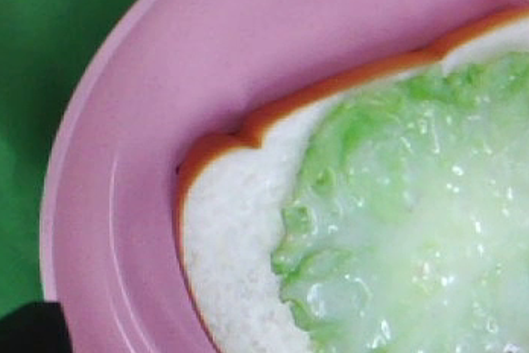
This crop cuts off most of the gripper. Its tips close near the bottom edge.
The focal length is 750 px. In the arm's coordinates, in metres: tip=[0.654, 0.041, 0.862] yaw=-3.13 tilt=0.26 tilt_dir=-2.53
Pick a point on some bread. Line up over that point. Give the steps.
Bread: at (230, 262)
Where the gripper would land: (286, 181)
Gap right in the image: about -0.016 m
Gap up in the image: about -0.025 m
Image right, in the arm's axes = (cos(yaw), sin(yaw)) = (cos(-3.13), sin(-3.13)) = (-1.000, -0.012)
Image up, in the arm's axes = (-sin(yaw), cos(yaw)) = (0.012, -1.000)
Move = gap right * image right + gap up * image up = -0.016 * (-1.000, -0.012) + (-0.025) * (0.012, -1.000) = (0.016, 0.025) m
New position = tip + move = (0.654, 0.041) + (0.016, 0.025) = (0.670, 0.066) m
Length of the move = sqrt(0.016^2 + 0.025^2) = 0.030 m
Lined up to begin with (within 0.02 m)? 0.030 >= 0.02, so no
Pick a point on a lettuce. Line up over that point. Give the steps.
Lettuce: at (456, 232)
Where the gripper would land: (286, 181)
Gap right in the image: about 0.054 m
Gap up in the image: about -0.018 m
Image right, in the arm's axes = (cos(yaw), sin(yaw)) = (cos(-3.13), sin(-3.13)) = (-1.000, -0.012)
Image up, in the arm's axes = (-sin(yaw), cos(yaw)) = (0.012, -1.000)
Move = gap right * image right + gap up * image up = 0.054 * (-1.000, -0.012) + (-0.018) * (0.012, -1.000) = (-0.054, 0.017) m
New position = tip + move = (0.654, 0.041) + (-0.054, 0.017) = (0.600, 0.058) m
Length of the move = sqrt((-0.054)^2 + 0.017^2) = 0.057 m
Lined up to begin with (within 0.02 m)? 0.057 >= 0.02, so no
